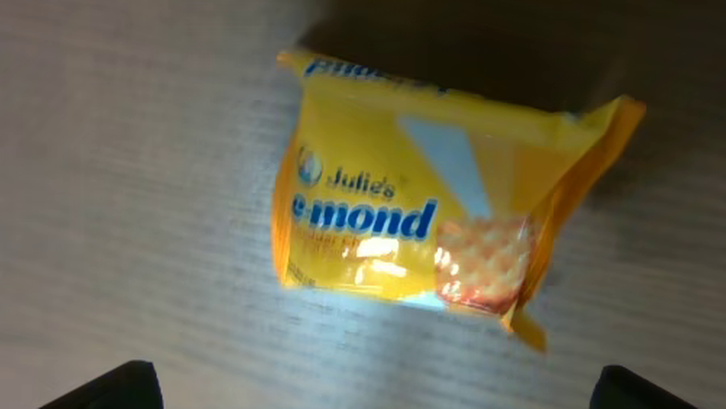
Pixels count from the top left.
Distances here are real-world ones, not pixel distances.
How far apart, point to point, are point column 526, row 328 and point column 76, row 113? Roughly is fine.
approximately 14 cm
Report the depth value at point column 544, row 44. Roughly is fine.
approximately 11 cm
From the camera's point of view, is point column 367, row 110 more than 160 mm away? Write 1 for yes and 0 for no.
0
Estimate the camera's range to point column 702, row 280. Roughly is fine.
approximately 12 cm
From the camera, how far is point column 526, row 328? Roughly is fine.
approximately 11 cm
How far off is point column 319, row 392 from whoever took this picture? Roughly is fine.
approximately 16 cm
